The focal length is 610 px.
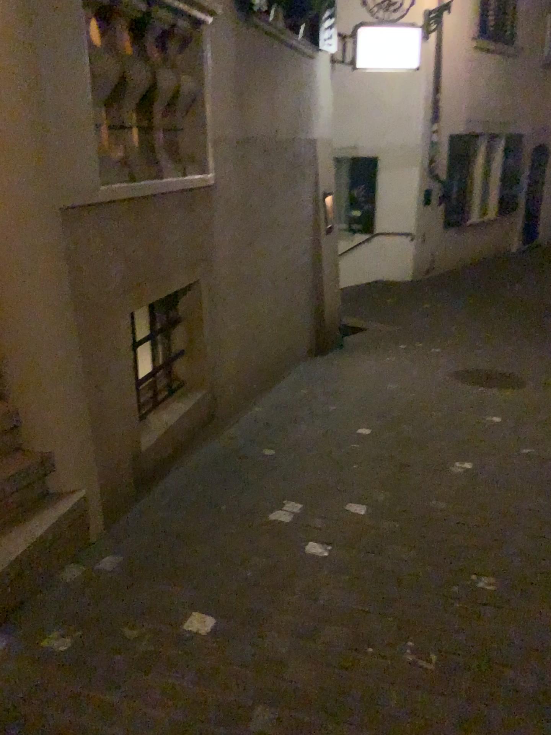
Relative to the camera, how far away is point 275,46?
4473mm

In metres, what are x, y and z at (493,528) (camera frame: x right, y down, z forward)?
(1.06, 0.82, 2.94)

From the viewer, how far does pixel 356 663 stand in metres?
1.96

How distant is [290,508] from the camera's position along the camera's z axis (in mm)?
3010

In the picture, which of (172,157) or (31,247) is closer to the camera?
(31,247)

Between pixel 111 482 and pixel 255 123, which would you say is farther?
pixel 255 123

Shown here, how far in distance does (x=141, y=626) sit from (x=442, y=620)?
3.52 feet

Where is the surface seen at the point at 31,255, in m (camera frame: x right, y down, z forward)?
(-0.86, -0.37, 2.15)

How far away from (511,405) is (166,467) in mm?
2975

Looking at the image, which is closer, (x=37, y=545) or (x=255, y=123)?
(x=37, y=545)

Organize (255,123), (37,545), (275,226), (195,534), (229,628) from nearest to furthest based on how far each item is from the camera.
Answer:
(229,628) → (37,545) → (195,534) → (255,123) → (275,226)

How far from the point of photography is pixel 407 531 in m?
2.85

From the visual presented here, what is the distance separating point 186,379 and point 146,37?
1.85 m

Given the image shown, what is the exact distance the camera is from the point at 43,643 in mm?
1967

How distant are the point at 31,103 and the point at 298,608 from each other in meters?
1.99

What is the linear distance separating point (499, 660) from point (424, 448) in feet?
6.52

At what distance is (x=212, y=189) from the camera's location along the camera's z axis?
12.0 feet

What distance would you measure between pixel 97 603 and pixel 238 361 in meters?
2.43

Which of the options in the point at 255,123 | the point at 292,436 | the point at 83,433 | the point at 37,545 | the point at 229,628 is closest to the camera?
the point at 229,628

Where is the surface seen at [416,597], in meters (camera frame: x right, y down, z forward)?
(0.55, 0.91, 2.33)

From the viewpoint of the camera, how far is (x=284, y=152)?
497 cm

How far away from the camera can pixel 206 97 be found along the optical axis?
3461mm

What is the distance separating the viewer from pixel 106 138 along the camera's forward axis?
8.57 feet
